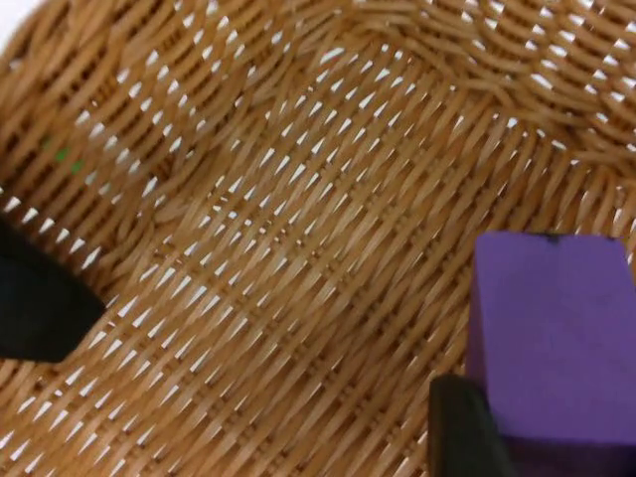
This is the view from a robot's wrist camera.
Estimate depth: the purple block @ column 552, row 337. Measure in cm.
10.8 cm or so.
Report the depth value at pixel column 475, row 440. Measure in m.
Somewhere near 0.089 m.
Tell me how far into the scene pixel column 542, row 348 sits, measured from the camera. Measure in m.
It's roughly 0.106 m from the lens.
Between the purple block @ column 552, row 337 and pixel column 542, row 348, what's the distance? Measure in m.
That's roughly 0.003 m.
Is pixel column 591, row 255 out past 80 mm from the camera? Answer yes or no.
Yes
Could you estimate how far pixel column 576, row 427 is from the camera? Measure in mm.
Close to 97 mm.
